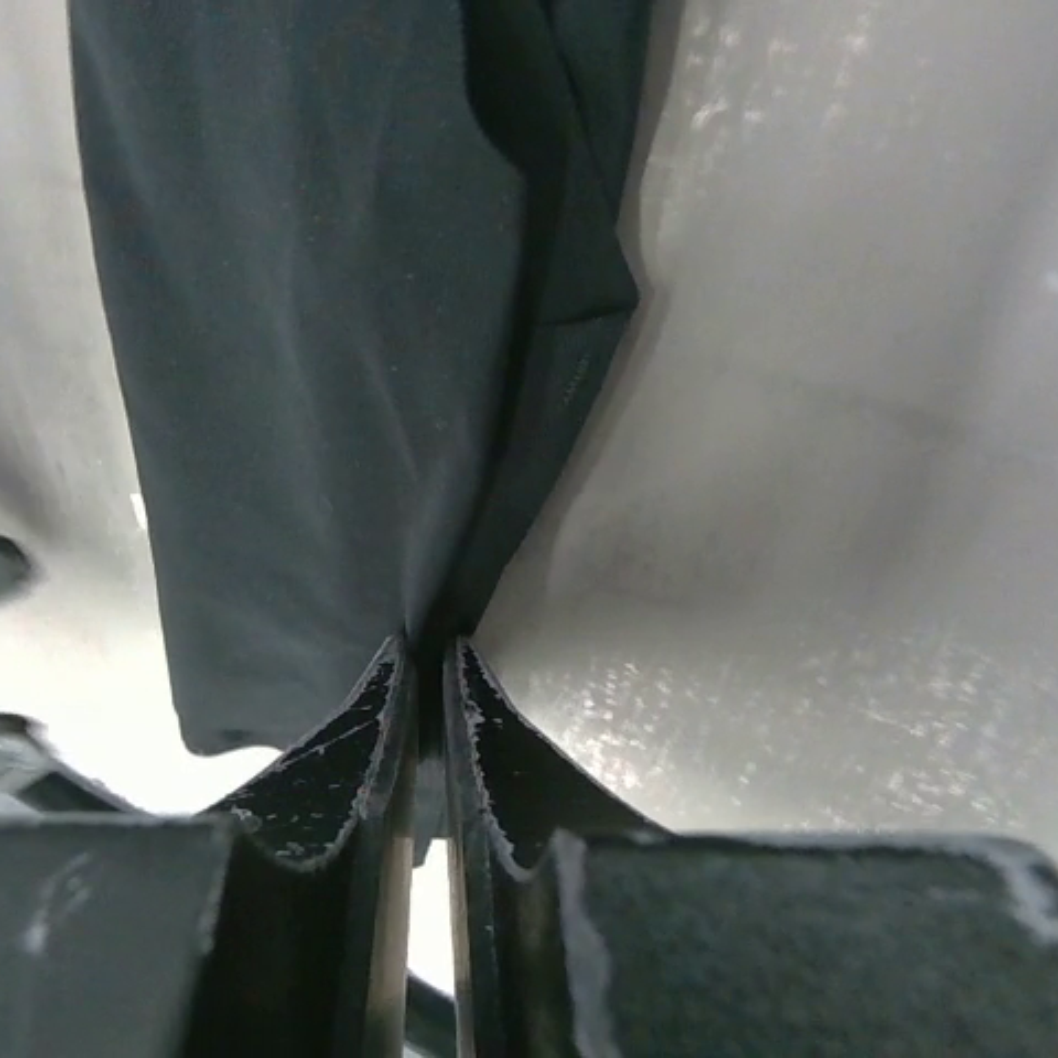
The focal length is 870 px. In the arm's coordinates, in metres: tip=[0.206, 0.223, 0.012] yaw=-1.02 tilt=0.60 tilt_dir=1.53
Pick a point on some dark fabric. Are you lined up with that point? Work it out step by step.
Dark fabric: at (369, 292)
Where the gripper would land if lowered straight down: (443, 641)
Error right in the picture ≈ -0.008 m
Error up in the picture ≈ 0.061 m
Picture right, in the arm's axes = (cos(yaw), sin(yaw)) = (cos(-1.02), sin(-1.02)) = (0.523, -0.852)
Picture up, in the arm's axes = (-sin(yaw), cos(yaw)) = (0.852, 0.523)
Move = error right × picture right + error up × picture up = -0.008 × (0.523, -0.852) + 0.061 × (0.852, 0.523) = (0.048, 0.039) m
Goal = tip + move = (0.206, 0.223) + (0.048, 0.039) = (0.254, 0.262) m
Distance to move = √(0.048² + 0.039²) = 0.062 m
Lined up (within 0.02 m)? 0.062 ≥ 0.02, so no
